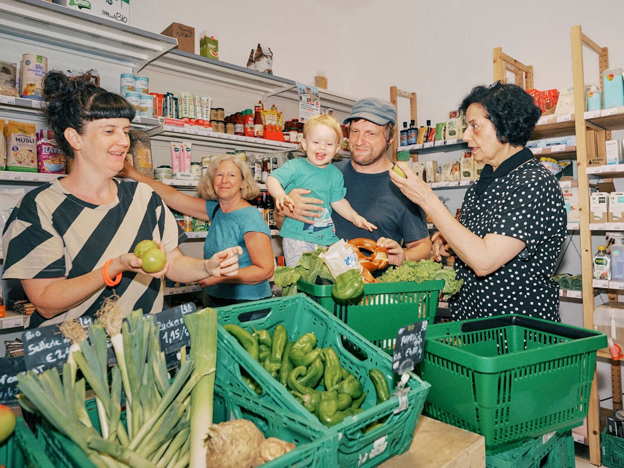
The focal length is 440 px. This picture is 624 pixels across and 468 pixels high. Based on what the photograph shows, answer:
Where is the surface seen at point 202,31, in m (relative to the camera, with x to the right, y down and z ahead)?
(-1.10, -2.02, 4.45)

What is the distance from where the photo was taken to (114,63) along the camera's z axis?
3554 mm

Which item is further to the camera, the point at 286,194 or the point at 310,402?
the point at 286,194

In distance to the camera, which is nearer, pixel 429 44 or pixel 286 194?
pixel 286 194

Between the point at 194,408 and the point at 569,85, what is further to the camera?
the point at 569,85

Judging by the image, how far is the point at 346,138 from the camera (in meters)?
4.93

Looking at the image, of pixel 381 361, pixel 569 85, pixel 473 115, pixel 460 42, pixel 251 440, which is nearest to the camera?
pixel 251 440

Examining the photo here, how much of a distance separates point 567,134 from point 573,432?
263 centimetres

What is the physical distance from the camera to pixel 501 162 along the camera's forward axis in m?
1.88

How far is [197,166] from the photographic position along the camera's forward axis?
3.68 metres

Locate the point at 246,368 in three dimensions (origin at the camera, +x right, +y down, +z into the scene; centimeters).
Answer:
(-15, 31, 102)

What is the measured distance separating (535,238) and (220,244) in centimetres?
174

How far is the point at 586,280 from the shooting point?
346 cm

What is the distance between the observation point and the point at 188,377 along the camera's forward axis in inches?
41.3

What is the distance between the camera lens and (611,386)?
3880 mm

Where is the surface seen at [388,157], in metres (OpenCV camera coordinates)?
(0.93, -0.92, 5.34)

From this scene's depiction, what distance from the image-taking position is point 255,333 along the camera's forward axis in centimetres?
126

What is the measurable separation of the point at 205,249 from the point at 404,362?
2.07 metres

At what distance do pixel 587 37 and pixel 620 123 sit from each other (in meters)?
0.75

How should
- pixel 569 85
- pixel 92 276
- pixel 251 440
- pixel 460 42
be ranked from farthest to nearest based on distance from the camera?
pixel 460 42 → pixel 569 85 → pixel 92 276 → pixel 251 440

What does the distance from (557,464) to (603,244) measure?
3.22 metres

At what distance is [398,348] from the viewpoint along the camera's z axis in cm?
99

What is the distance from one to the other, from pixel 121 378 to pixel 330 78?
5546 mm
